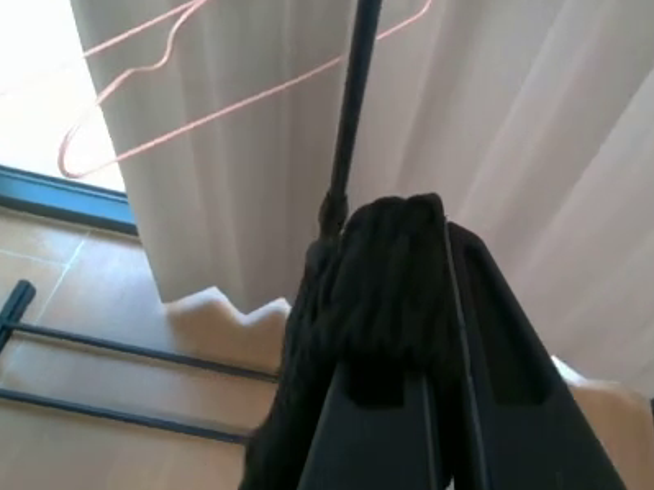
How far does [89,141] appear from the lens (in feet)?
4.569

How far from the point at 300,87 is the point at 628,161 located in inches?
20.42

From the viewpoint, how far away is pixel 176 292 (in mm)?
1374

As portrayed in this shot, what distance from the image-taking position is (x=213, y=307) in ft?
4.771

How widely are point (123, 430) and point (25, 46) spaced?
2.792ft

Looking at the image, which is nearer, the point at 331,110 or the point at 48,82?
the point at 331,110

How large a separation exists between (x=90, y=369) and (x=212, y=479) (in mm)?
396

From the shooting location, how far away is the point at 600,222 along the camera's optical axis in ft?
2.926

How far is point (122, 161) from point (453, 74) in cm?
60.4

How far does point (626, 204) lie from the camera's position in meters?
0.842

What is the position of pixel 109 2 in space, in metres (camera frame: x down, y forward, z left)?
(-0.333, 0.780, 0.295)

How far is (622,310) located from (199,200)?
93.3 centimetres

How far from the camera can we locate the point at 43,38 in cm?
115.7

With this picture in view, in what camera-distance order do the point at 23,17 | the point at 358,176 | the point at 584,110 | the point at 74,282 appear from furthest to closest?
the point at 74,282, the point at 23,17, the point at 358,176, the point at 584,110

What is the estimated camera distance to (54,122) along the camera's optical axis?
1358 millimetres

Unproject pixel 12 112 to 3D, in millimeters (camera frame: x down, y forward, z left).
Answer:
(-315, 1369, 741)

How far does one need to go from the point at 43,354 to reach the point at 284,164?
2.593 ft

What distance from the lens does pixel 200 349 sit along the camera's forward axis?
1.386 meters

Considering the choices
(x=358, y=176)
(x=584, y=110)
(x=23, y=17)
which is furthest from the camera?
(x=23, y=17)

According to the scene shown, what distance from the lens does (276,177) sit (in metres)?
1.049

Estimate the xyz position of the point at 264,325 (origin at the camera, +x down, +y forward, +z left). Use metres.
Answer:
(0.212, 1.440, 0.158)

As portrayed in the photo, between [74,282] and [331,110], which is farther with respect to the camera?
[74,282]

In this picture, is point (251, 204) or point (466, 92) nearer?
point (466, 92)
